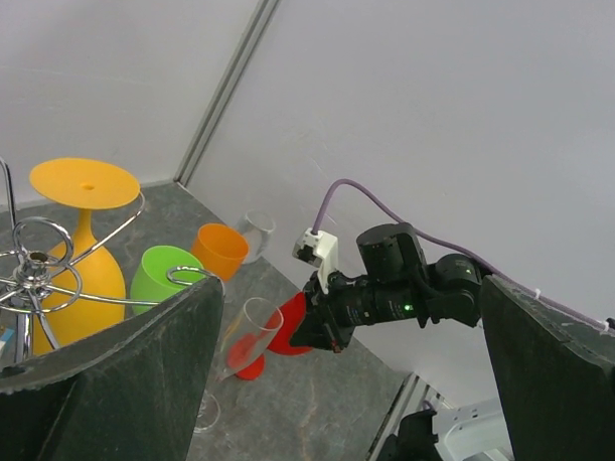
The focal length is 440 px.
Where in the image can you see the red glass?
(288,324)

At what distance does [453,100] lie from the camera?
2.594 ft

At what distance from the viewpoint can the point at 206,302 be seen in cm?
13.4

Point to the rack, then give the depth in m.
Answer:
(31, 279), 0.285 m

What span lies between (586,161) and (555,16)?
0.251m

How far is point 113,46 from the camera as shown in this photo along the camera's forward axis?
0.741 meters

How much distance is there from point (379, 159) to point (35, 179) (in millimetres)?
651

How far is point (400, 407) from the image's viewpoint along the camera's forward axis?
0.853 m

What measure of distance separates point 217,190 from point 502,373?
1024 millimetres

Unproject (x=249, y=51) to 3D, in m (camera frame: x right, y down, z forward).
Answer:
(-0.123, -0.386, 0.959)

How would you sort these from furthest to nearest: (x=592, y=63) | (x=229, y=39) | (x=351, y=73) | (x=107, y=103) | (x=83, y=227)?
(x=229, y=39) → (x=351, y=73) → (x=107, y=103) → (x=592, y=63) → (x=83, y=227)

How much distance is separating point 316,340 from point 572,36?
2.119ft

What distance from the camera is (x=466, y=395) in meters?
0.916

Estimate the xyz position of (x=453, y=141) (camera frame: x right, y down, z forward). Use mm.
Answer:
(281, -171, 808)

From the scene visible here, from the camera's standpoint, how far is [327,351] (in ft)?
2.875

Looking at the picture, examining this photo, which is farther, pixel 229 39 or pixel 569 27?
pixel 229 39

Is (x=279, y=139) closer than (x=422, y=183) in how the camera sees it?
No

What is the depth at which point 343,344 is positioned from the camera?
1.879ft

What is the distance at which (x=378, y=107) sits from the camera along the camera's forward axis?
0.862m
